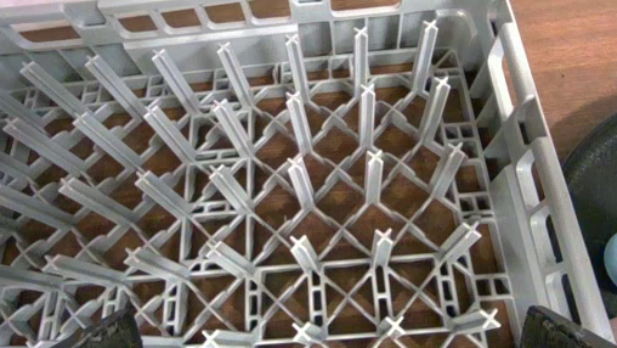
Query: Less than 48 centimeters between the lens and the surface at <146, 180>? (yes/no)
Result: yes
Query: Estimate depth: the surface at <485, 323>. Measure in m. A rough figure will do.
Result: 0.25 meters
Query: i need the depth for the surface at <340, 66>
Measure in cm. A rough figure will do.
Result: 40 centimeters
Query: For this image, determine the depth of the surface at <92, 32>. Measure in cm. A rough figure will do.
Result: 37 centimeters
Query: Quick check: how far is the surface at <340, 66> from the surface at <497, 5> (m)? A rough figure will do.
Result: 0.15 meters
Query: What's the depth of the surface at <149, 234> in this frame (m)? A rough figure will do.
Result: 0.35 meters
